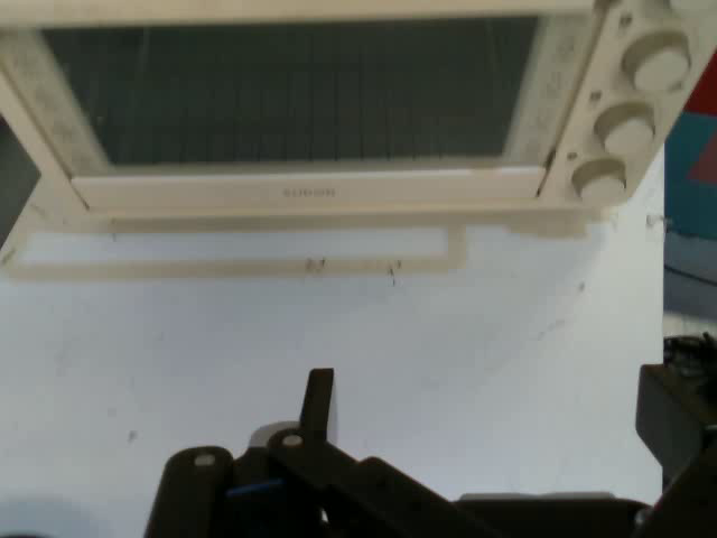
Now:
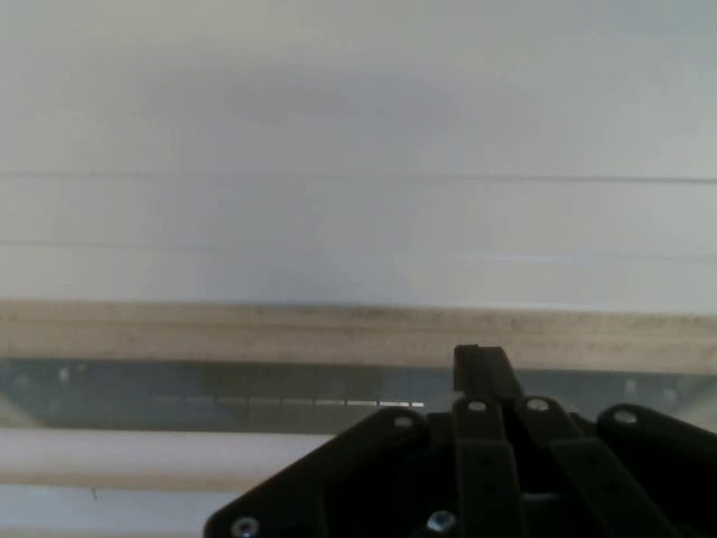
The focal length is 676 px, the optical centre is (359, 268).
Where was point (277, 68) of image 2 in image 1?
out of view
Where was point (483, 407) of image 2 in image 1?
on the gripper
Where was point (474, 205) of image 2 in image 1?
out of view
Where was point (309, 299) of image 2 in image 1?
out of view
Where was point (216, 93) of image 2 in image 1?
out of view
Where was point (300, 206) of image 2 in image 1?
out of view
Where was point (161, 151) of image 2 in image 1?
out of view
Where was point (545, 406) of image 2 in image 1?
on the gripper
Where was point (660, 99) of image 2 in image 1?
out of view
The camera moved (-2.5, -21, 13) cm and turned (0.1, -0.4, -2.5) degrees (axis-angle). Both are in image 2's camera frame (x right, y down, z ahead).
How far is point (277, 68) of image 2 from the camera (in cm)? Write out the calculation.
Same point in image 1: out of view, so can't triangulate
Depth ≈ 28.3 cm
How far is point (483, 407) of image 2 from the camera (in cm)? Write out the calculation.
Same point in image 1: it moves with the camera, so can't triangulate
Depth ≈ 13.5 cm
